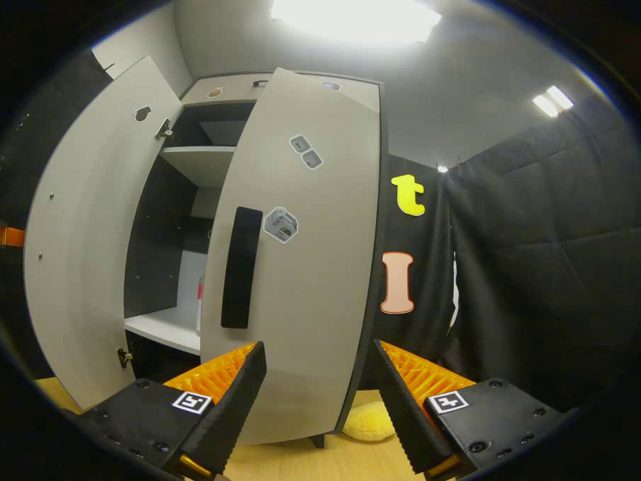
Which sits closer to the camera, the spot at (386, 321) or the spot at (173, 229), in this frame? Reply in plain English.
Closer: the spot at (173, 229)
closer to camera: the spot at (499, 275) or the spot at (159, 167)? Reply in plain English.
That would be the spot at (159, 167).
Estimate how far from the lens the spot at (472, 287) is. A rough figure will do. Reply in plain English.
Approximately 81 cm.
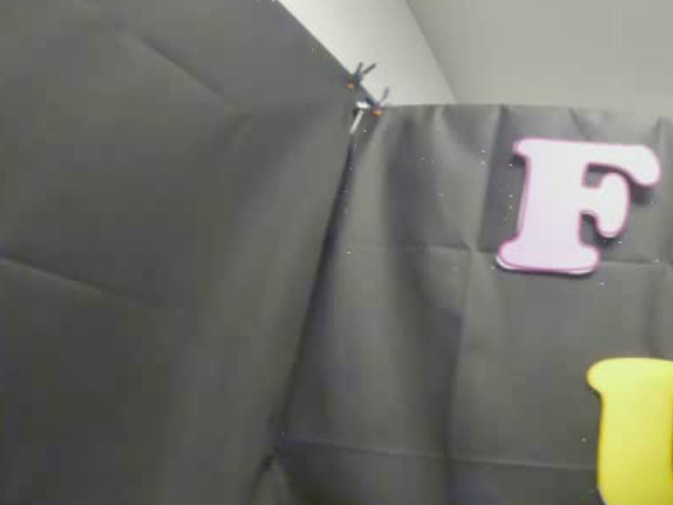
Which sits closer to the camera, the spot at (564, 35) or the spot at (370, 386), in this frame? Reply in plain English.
Closer: the spot at (370, 386)
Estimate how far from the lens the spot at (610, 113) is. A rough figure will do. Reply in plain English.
Approximately 110 cm.
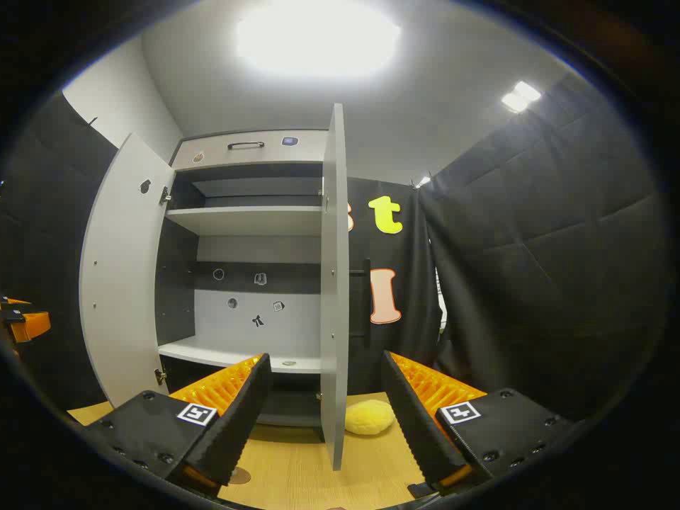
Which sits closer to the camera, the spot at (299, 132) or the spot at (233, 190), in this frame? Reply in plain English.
Closer: the spot at (299, 132)
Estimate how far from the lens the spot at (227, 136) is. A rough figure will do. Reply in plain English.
Approximately 60 cm.
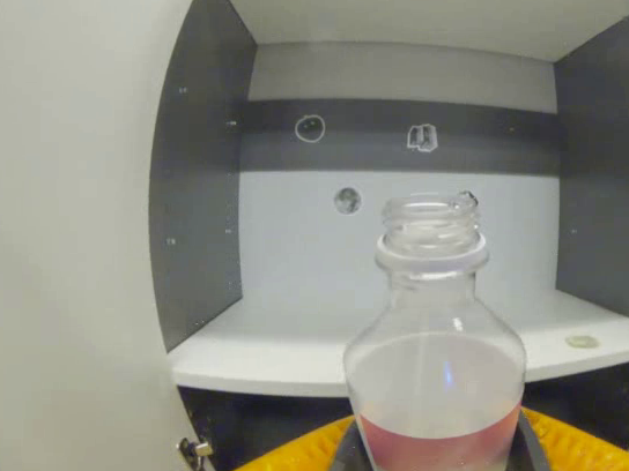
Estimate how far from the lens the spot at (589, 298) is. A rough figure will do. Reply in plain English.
Approximately 41 cm.
